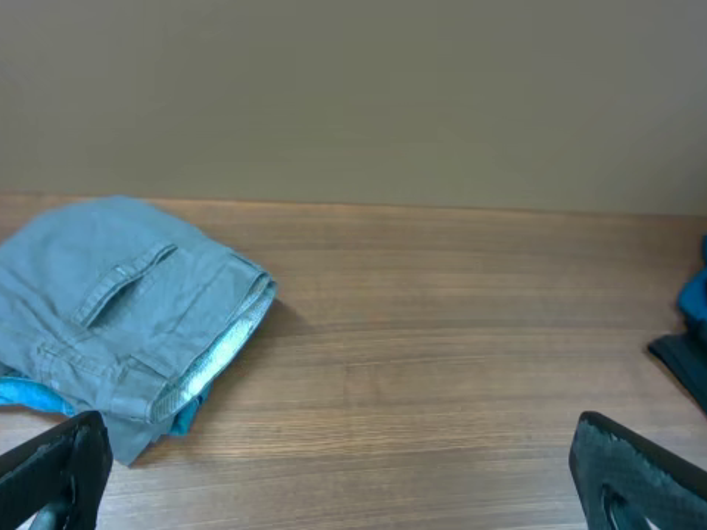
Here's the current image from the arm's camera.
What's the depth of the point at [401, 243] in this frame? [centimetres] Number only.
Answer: 69.5
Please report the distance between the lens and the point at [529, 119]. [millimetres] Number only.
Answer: 653
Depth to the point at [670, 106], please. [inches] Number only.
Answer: 26.1
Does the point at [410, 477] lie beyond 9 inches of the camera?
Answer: Yes
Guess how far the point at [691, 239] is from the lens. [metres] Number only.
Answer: 0.801
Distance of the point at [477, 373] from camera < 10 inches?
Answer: No
